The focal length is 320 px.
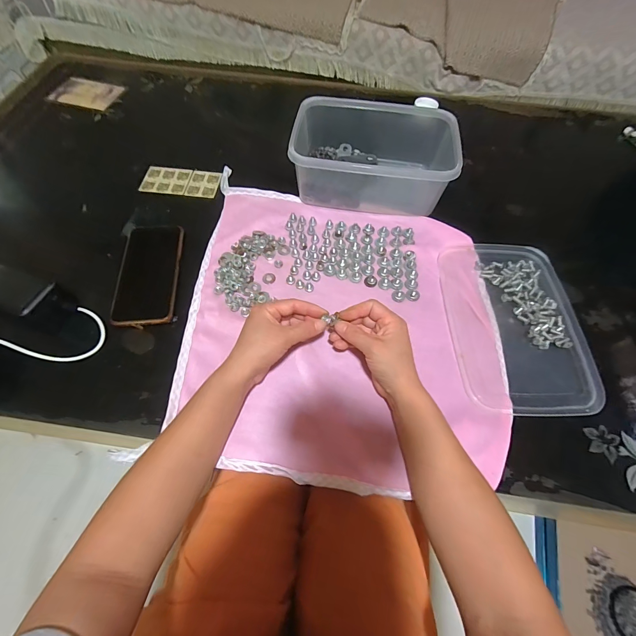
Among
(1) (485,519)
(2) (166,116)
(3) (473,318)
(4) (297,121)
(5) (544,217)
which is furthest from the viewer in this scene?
(5) (544,217)

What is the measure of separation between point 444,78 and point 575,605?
54.12 inches

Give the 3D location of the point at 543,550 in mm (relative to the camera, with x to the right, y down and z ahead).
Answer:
(463, 477, 666)

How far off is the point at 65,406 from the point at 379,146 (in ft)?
1.951

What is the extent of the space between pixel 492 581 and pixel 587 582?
671 mm

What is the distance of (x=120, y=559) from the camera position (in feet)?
0.841

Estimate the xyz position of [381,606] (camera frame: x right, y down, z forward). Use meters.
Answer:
(0.066, 0.298, 0.335)

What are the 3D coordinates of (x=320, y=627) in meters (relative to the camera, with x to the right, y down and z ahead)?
(0.003, 0.322, 0.337)

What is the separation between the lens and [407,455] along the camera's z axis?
1.111 ft

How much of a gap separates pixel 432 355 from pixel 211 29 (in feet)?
3.893

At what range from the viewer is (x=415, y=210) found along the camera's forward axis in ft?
1.665

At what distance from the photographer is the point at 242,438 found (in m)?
0.358

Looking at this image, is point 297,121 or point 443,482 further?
point 297,121

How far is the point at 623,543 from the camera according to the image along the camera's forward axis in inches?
27.82

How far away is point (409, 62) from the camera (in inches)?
38.23

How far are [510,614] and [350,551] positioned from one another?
0.165 meters

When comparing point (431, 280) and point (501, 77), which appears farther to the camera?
point (501, 77)

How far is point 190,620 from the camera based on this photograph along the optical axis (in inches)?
12.84

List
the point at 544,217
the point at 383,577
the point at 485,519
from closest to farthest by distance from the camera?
the point at 485,519
the point at 383,577
the point at 544,217

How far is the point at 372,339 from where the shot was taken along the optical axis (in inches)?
13.78

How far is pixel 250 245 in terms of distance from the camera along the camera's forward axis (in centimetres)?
47.7

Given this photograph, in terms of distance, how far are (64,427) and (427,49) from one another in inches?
48.48

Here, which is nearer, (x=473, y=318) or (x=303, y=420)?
(x=303, y=420)
